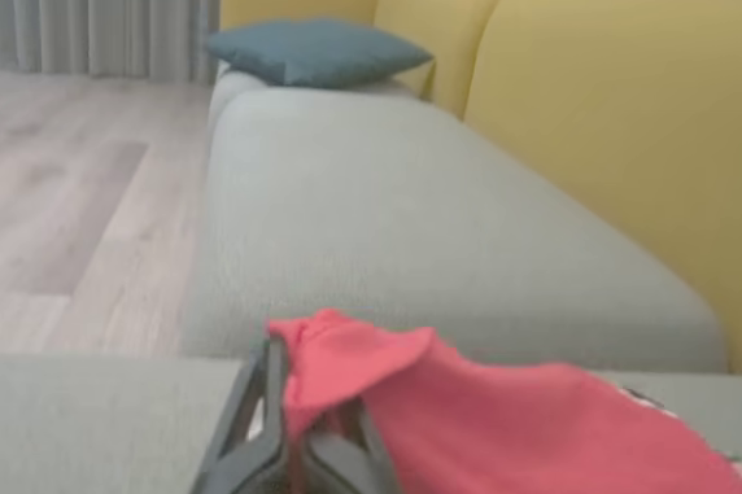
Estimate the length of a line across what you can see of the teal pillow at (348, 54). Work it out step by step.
Actual size: about 60.3 cm
Edge pixels: (213, 54), (431, 54)
Size in the image = 431 - 213 = 218 px
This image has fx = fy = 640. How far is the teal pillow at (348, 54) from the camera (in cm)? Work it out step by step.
Distance = focal length * actual size / size in the image = 640 * 60.3 / 218 = 177.0 cm
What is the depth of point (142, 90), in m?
3.268
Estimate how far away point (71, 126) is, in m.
2.498
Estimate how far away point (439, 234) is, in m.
0.713
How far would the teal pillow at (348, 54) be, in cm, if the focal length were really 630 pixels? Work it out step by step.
Distance = focal length * actual size / size in the image = 630 * 60.3 / 218 = 174.3 cm
